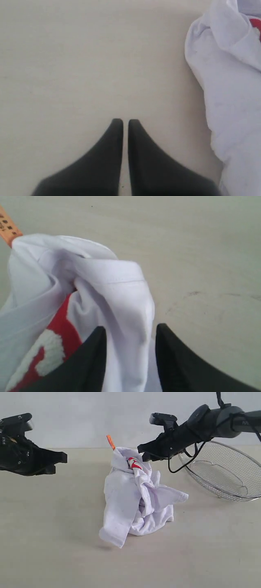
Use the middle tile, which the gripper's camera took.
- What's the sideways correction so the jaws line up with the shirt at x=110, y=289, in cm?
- Just about 1.5 cm to the left.
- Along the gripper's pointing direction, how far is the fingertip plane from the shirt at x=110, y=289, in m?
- Around 0.028 m forward.
